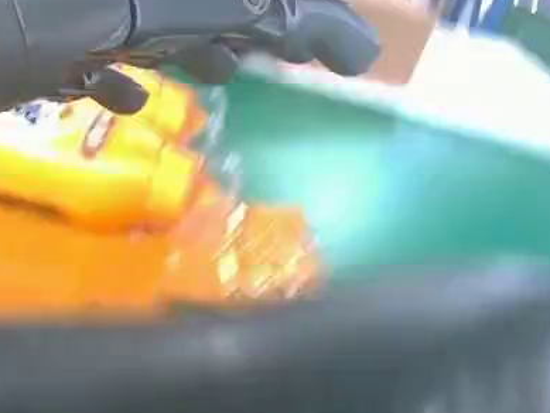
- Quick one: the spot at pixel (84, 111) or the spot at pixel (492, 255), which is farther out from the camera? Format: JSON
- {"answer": "spot at pixel (492, 255)"}
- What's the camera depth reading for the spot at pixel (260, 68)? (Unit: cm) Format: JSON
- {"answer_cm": 79.0}
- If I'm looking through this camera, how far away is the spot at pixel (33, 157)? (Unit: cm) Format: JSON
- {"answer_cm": 36.7}
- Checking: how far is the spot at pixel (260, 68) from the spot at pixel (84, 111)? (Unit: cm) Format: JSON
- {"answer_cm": 42.7}
